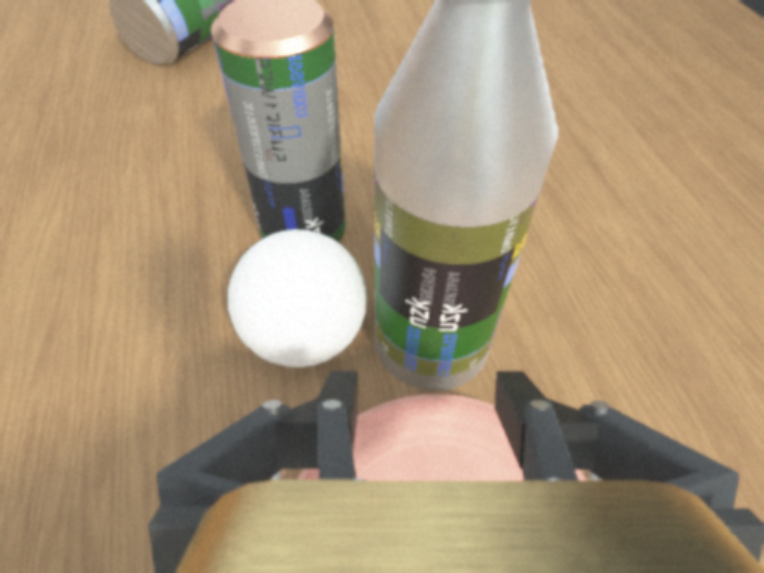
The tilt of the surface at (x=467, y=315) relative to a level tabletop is 90°.
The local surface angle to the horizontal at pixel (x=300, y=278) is 23°.
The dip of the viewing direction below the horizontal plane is 52°.
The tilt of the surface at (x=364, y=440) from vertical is 53°.
